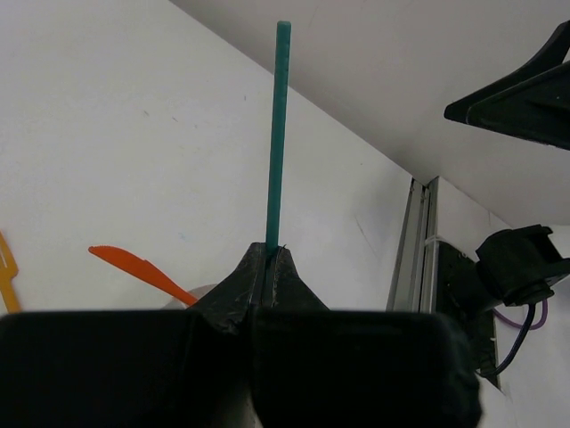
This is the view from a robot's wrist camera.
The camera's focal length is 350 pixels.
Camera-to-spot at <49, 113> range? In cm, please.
38.3
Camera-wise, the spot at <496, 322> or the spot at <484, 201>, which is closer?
spot at <496, 322>
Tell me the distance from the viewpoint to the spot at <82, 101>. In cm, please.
41.4
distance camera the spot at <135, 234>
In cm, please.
34.8
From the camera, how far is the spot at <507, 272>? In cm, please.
42.0
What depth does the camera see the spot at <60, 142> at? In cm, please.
36.8
